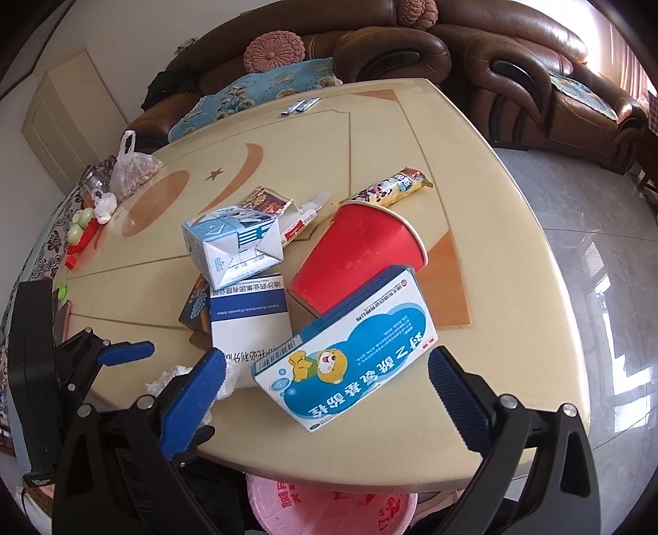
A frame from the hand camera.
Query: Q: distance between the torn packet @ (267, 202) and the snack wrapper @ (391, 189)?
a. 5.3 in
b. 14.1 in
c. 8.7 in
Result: a
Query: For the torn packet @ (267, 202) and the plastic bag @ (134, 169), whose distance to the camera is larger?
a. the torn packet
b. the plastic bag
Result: b
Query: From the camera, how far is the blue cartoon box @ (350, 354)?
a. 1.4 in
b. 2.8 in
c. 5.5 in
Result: c
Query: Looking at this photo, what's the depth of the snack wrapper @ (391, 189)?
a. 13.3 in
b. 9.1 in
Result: b
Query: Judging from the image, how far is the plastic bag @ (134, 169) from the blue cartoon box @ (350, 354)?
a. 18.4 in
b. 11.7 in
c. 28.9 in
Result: c
